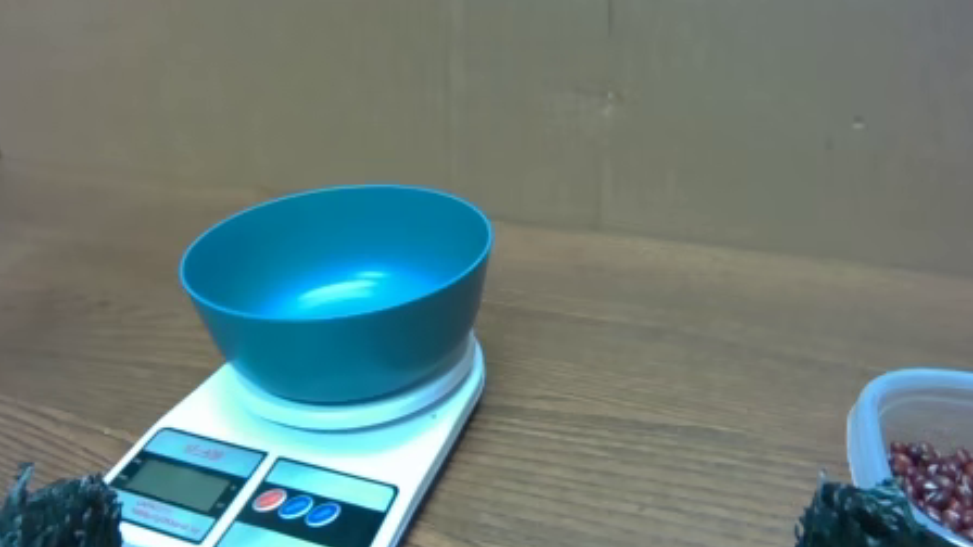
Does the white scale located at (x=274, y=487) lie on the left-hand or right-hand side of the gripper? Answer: left
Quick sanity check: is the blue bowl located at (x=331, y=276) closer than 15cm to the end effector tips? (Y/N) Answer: N
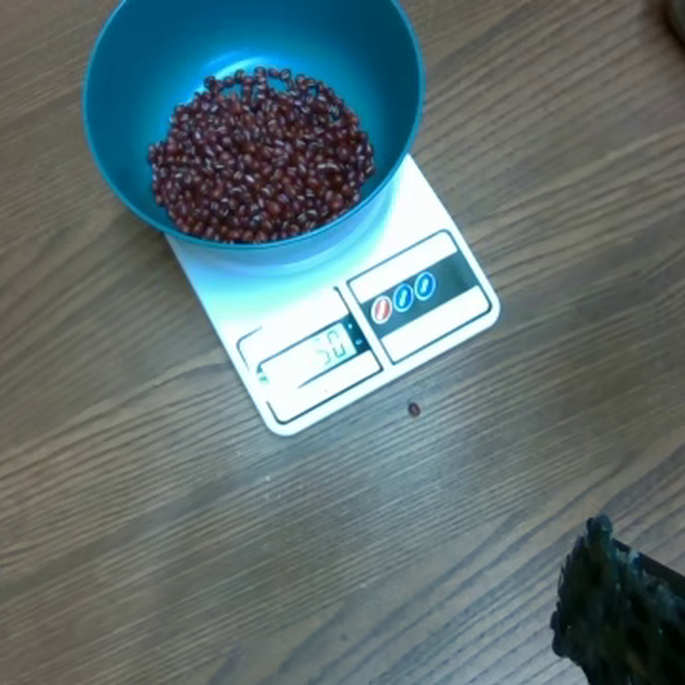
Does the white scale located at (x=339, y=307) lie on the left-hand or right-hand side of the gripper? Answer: right
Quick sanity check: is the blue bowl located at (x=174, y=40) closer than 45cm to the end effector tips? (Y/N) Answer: Y
